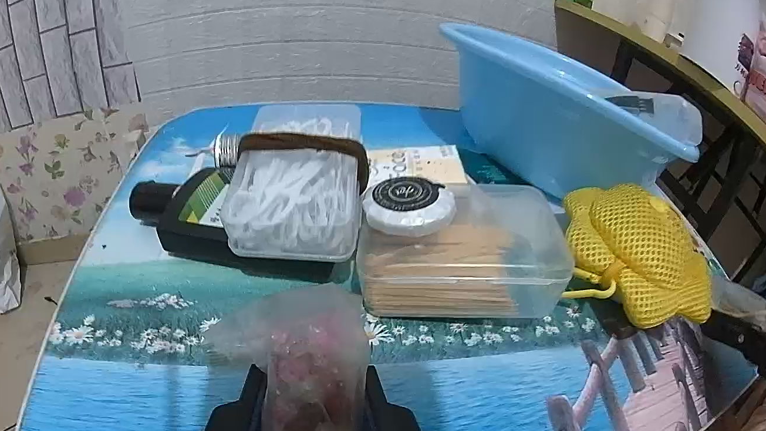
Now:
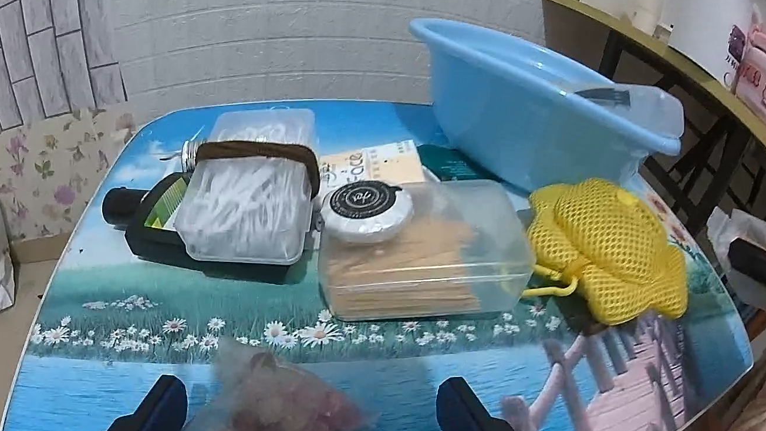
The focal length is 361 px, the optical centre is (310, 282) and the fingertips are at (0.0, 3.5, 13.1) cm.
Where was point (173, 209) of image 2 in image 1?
[209, 203]
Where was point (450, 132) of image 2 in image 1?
[479, 137]
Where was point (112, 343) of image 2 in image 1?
[143, 344]
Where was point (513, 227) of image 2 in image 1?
[551, 230]
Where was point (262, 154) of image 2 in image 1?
[312, 146]
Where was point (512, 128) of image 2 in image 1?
[542, 133]
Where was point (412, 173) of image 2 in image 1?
[454, 175]
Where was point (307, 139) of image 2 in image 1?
[355, 134]
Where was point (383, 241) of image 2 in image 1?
[426, 235]
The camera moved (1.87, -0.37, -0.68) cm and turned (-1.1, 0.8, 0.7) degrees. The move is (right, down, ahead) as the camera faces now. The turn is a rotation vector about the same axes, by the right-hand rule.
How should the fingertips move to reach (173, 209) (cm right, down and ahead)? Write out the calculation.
Same point in image 1: (209, 203)
Lens distortion: too large to triangulate
Depth by eye ≈ 17.7 cm
Right of the camera ≈ -7.2 cm
Down from the camera ≈ -3.8 cm
Offset = (right, down, depth) - fingertips = (-7.2, -3.8, 17.7) - (0.0, 3.5, 13.1) = (-7.2, -7.3, 4.6) cm
Between the fingers? no
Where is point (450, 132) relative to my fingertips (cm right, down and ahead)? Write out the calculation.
Same point in image 1: (479, 137)
Lens distortion: too large to triangulate
Depth by eye ≈ 25.4 cm
Right of the camera ≈ 11.2 cm
Down from the camera ≈ -11.9 cm
Offset = (right, down, depth) - fingertips = (11.2, -11.9, 25.4) - (0.0, 3.5, 13.1) = (11.2, -15.4, 12.3) cm
Between the fingers? no
